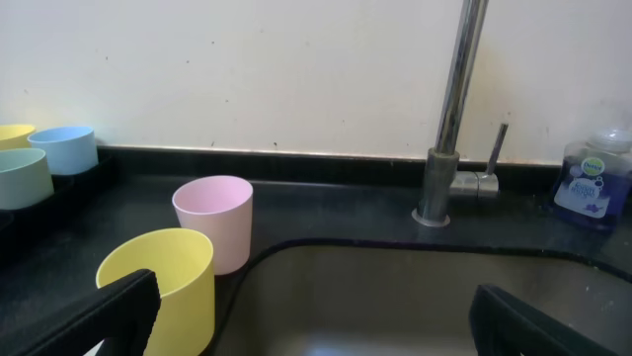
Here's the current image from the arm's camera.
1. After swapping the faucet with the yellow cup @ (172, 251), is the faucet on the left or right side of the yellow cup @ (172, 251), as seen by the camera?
left
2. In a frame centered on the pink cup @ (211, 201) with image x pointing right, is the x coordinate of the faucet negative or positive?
positive
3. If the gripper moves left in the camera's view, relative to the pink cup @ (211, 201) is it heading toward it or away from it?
toward it
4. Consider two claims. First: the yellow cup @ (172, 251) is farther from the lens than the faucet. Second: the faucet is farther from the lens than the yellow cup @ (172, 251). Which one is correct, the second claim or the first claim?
the second claim
